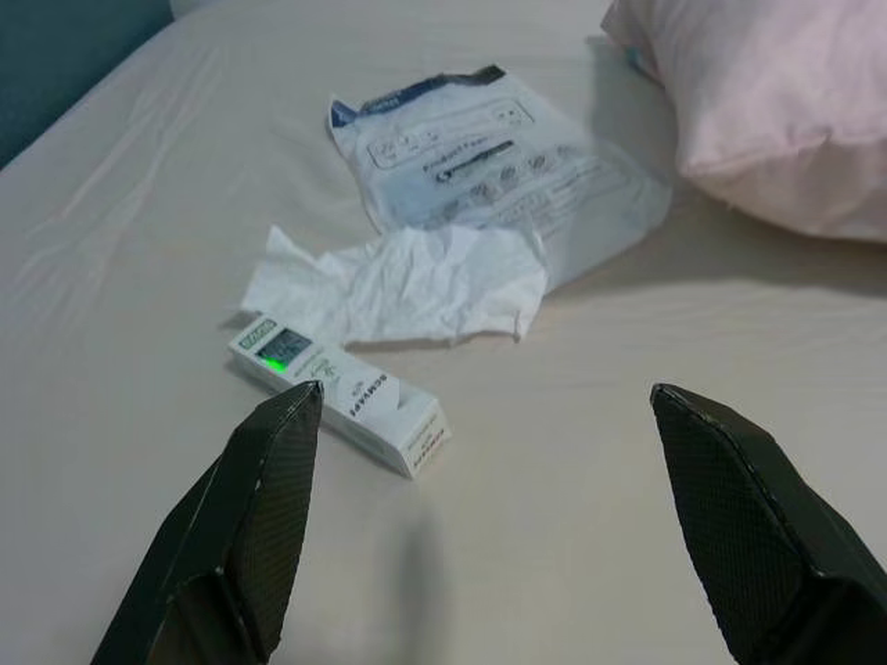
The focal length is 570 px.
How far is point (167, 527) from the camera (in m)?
0.07
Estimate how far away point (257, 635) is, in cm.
7.3
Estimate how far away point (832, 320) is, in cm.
30.9
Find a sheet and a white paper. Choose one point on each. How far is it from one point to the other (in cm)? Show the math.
Sheet: at (531, 547), depth ~ 24.8 cm
White paper: at (453, 283), depth ~ 35.3 cm
Gap in the image plane ~ 12.7 cm
Depth gap = 35.3 - 24.8 = 10.5 cm
Distance = sqrt(gap in the image plane**2 + depth gap**2) = sqrt(12.7**2 + 10.5**2) = 16.5 cm
